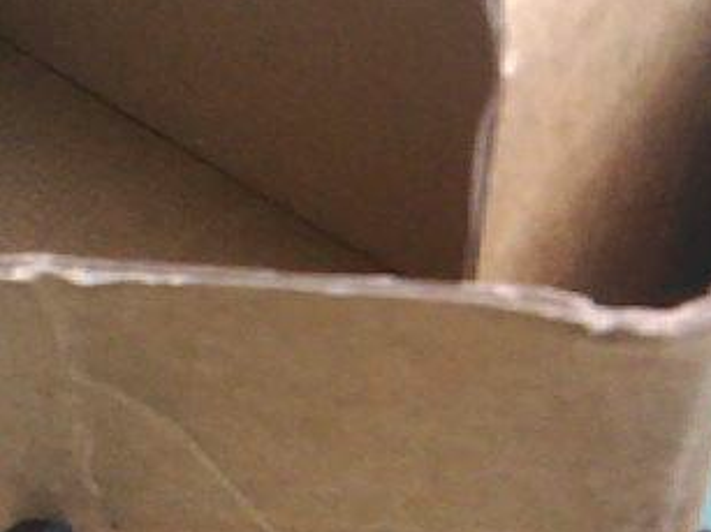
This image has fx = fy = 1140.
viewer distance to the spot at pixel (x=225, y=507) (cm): 12
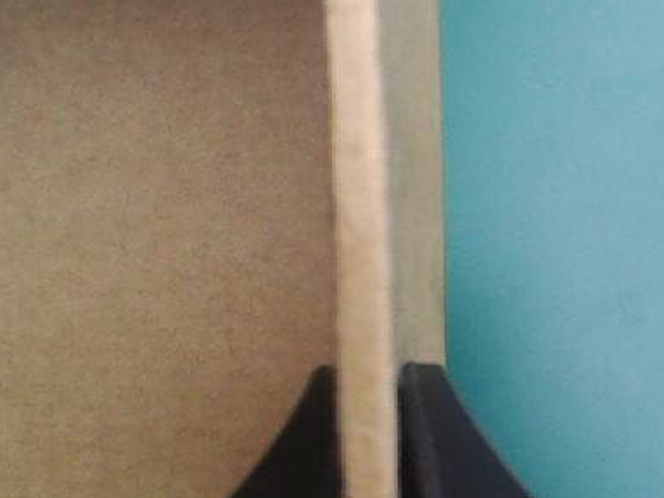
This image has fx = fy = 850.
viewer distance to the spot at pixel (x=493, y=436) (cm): 34
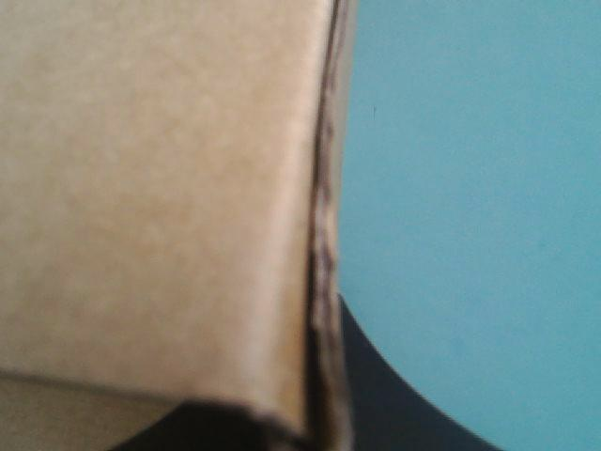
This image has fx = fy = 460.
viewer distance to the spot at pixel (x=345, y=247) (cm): 36
